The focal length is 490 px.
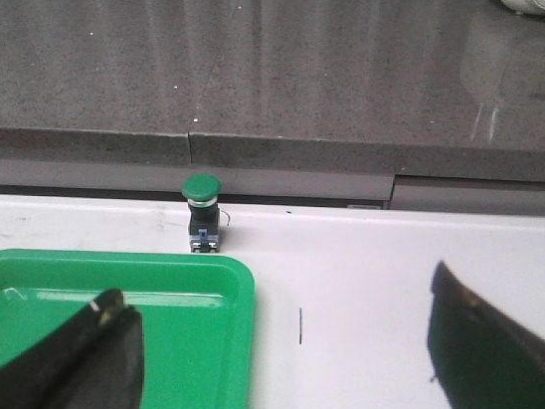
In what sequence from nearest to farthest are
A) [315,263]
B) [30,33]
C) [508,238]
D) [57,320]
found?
[57,320] → [315,263] → [508,238] → [30,33]

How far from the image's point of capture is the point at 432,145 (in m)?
0.51

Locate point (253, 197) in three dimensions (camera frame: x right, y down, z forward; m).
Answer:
(-0.023, -0.008, 0.582)

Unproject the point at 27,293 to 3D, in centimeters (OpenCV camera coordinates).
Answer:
(-22.8, 8.2, 46.2)

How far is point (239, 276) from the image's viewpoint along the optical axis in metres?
0.45

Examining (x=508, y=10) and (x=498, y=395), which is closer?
(x=498, y=395)

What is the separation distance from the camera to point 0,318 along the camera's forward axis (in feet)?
1.44

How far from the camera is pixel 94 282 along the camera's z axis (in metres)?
0.46

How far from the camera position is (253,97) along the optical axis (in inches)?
23.02

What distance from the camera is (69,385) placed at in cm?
8.4

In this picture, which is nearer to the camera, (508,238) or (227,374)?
(227,374)

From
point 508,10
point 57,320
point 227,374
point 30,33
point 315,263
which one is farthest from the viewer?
point 508,10

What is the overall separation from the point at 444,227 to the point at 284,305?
213 mm

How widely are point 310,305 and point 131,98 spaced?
0.32 meters

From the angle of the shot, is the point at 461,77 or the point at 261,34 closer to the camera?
the point at 461,77

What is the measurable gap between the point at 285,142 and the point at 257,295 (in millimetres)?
160

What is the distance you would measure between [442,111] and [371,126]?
9.6 cm

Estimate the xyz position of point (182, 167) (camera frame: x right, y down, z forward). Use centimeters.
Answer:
(-10.3, -4.2, 55.8)

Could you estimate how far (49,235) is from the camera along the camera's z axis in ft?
1.73

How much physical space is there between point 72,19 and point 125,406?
807mm

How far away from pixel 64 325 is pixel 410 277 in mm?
436

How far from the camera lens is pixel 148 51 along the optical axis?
27.12 inches

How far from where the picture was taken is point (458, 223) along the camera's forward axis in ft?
1.83
